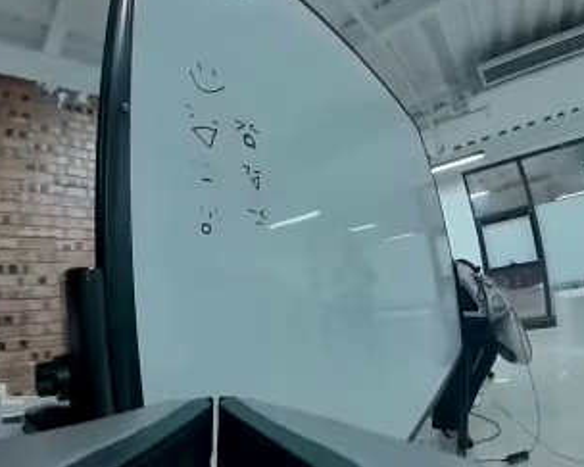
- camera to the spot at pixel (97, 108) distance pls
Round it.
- ~131 centimetres
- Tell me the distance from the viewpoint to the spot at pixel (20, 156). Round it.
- ~95 centimetres
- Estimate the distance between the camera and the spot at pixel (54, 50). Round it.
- ~113 centimetres
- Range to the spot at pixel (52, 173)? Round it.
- ~106 centimetres
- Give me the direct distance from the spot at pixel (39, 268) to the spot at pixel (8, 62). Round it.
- ~111 centimetres
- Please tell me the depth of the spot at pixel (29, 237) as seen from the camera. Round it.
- ~92 centimetres
